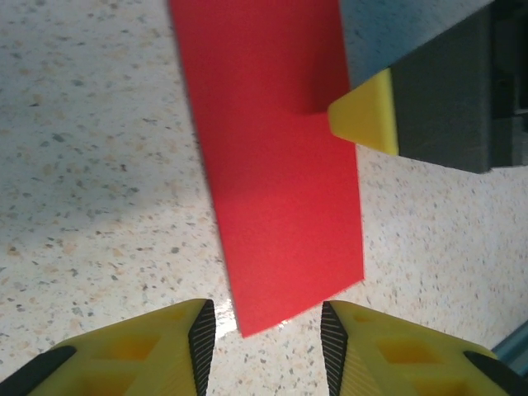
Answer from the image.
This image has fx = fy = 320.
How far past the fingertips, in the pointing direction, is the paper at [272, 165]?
The paper at [272, 165] is 11.0 centimeters ahead.
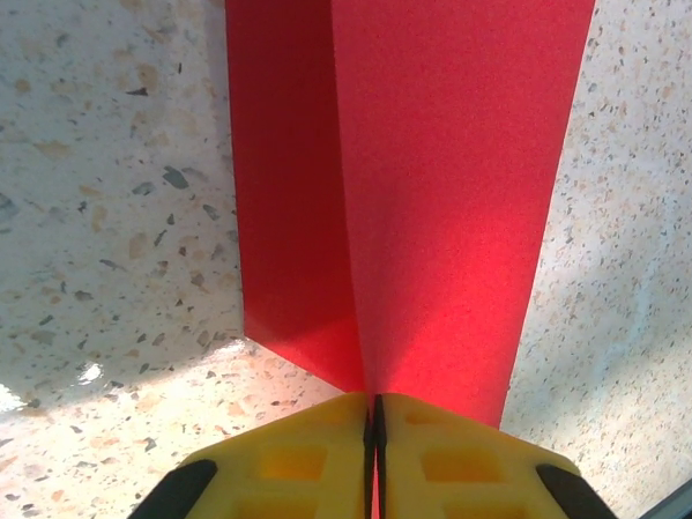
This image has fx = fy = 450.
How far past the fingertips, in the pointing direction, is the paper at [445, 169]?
The paper at [445, 169] is 3.7 centimeters ahead.
